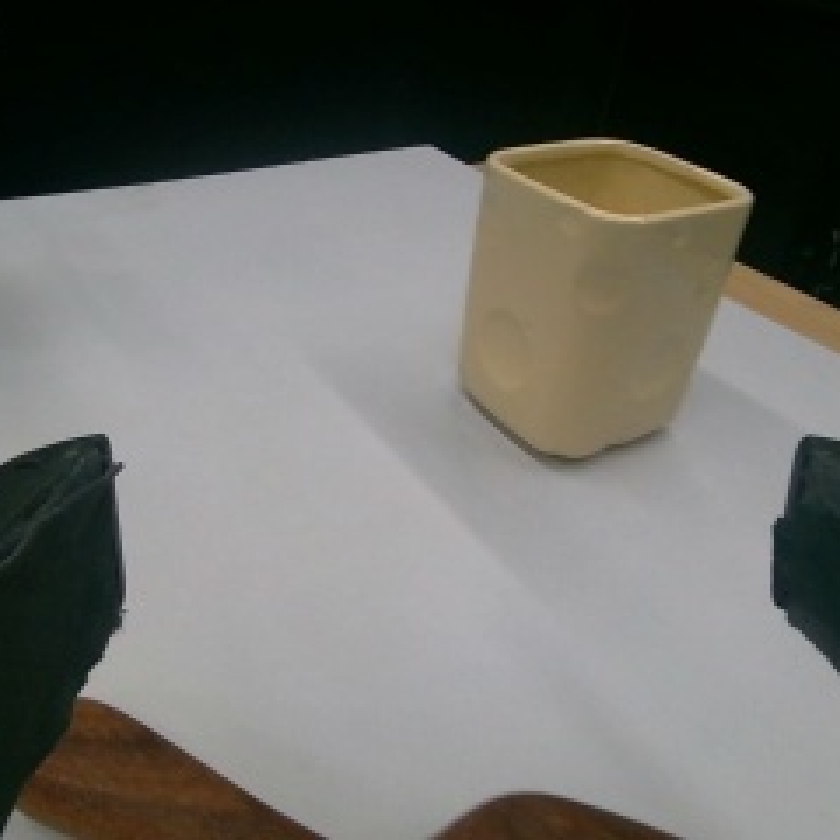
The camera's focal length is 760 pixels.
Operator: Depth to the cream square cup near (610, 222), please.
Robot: 253mm.
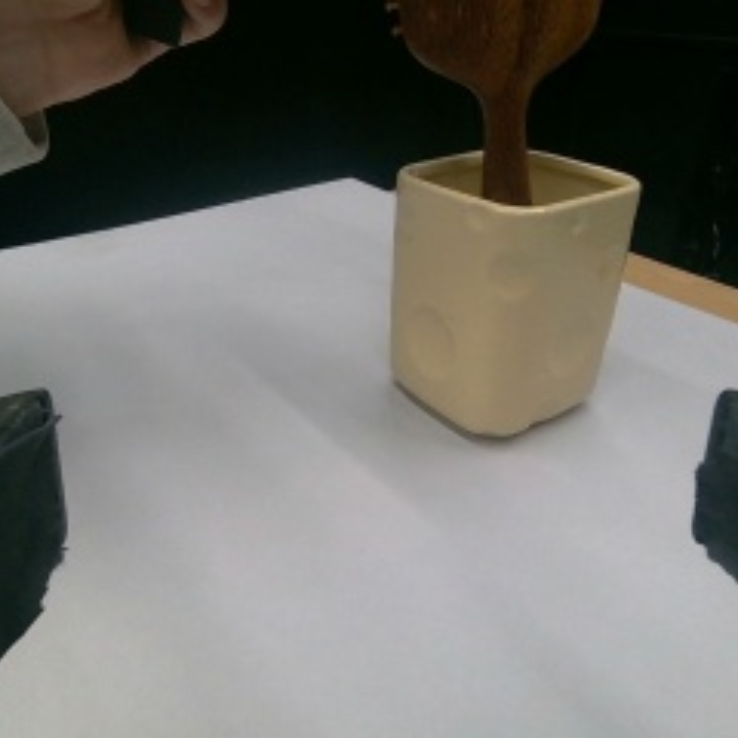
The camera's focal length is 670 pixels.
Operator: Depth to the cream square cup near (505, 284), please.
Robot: 259mm.
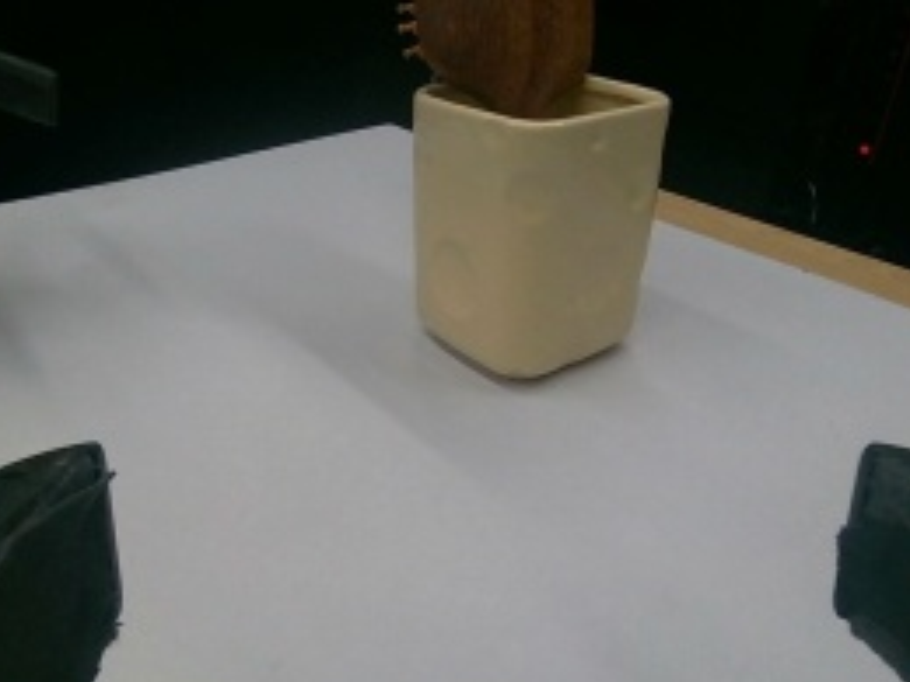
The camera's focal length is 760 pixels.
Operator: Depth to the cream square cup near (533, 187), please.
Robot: 274mm.
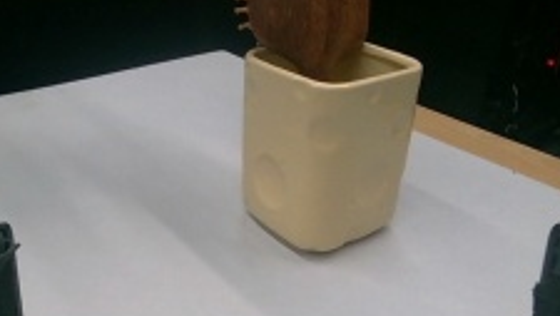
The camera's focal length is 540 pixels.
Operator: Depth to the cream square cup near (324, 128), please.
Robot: 281mm.
